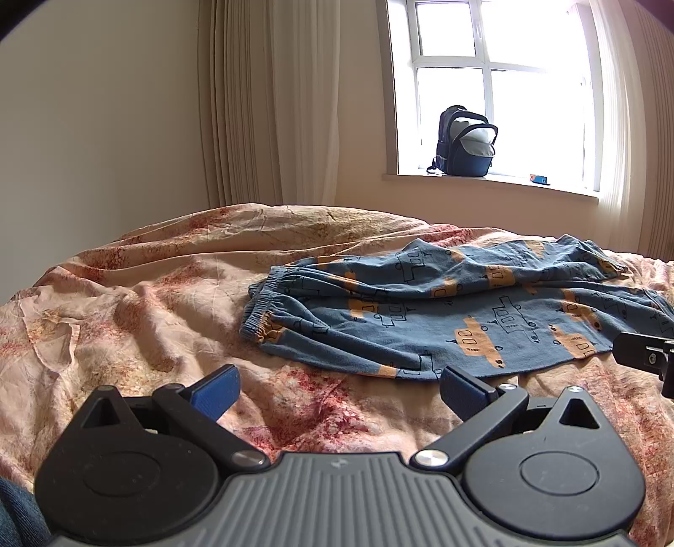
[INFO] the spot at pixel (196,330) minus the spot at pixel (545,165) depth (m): -1.52
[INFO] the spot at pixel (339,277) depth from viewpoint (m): 0.43
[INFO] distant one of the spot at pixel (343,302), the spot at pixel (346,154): spot at pixel (346,154)
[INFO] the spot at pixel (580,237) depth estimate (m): 1.40
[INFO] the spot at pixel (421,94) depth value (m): 2.05
